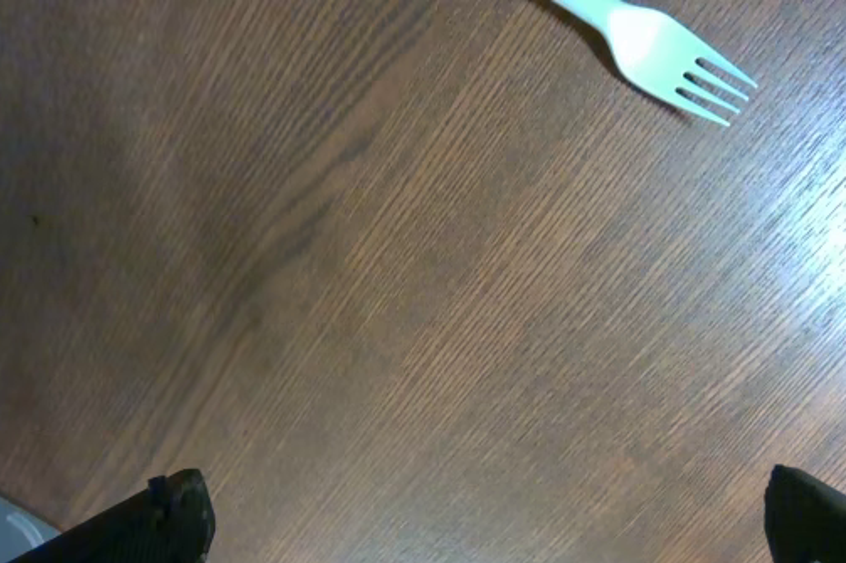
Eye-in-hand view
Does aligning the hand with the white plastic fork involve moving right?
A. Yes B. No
A.
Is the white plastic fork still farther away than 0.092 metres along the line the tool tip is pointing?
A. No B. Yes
B.
